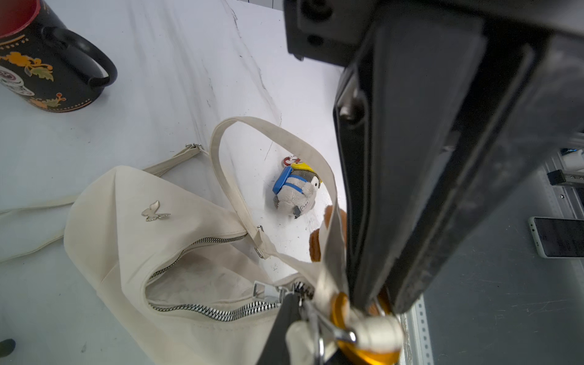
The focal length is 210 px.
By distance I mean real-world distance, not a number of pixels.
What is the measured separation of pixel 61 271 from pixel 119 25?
37.5 centimetres

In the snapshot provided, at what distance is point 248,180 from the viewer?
0.337 m

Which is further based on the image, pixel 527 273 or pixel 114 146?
pixel 527 273

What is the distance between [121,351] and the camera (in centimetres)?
25.0

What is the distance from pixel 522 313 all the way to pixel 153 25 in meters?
0.838

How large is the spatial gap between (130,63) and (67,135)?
0.142m

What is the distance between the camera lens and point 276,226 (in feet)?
1.063

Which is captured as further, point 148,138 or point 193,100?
point 193,100

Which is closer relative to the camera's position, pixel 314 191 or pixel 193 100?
pixel 314 191

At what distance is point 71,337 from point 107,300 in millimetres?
53

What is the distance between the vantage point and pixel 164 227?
0.242 meters

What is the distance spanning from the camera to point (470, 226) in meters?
0.059

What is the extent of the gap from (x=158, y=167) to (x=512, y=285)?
0.649m

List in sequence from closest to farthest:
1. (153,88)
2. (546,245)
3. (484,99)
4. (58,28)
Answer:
(484,99)
(58,28)
(153,88)
(546,245)

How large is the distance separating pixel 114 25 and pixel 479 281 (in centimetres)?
77.6

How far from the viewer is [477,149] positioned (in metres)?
0.051

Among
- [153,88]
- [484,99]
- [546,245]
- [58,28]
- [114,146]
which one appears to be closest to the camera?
[484,99]

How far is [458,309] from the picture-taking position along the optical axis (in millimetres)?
338

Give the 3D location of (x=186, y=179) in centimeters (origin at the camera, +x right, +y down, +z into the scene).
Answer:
(-15.7, -0.4, 32.1)

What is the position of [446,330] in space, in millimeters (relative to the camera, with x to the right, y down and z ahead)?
(254, 227, 325)

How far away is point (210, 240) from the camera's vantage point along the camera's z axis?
0.881 ft

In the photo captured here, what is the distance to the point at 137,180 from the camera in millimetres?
258

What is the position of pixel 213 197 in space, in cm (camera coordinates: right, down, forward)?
(-11.7, 2.1, 32.0)
